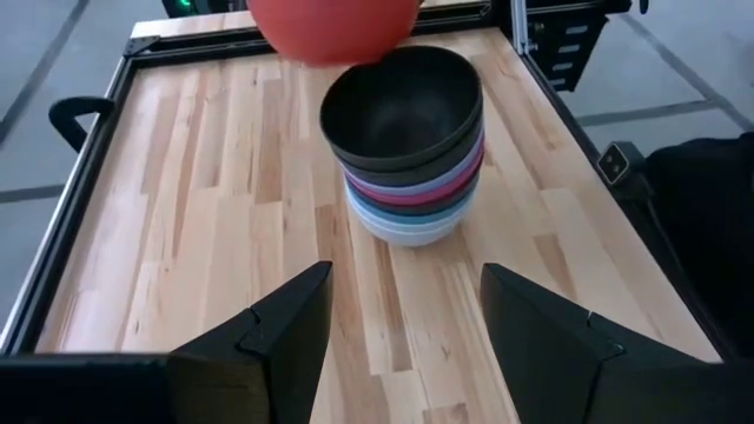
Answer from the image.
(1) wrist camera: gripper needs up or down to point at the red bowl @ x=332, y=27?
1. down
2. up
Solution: 2
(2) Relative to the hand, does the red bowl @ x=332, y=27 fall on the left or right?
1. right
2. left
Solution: 2
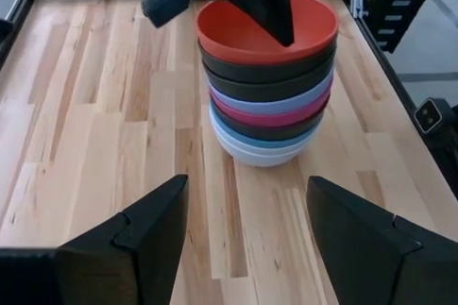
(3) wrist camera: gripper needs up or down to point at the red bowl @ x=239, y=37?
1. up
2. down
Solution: 1
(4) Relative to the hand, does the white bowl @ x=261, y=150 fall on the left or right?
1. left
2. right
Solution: 2
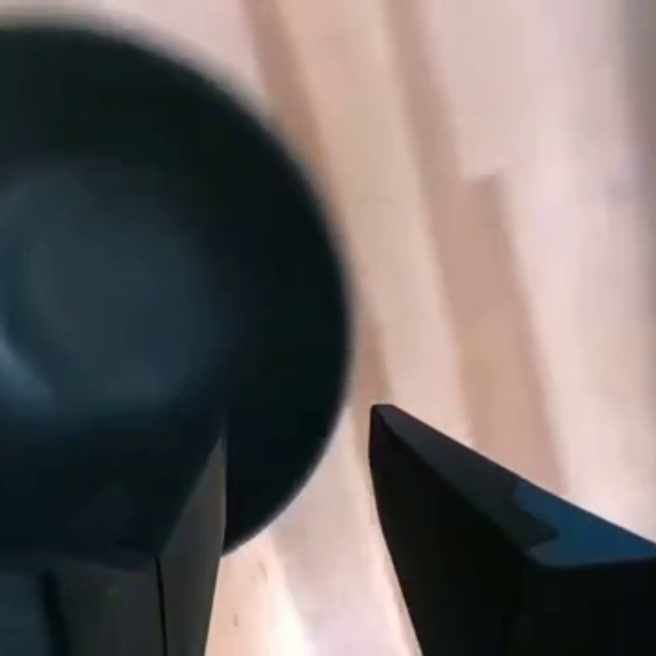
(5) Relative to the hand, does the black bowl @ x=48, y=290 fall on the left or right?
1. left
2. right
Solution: 1
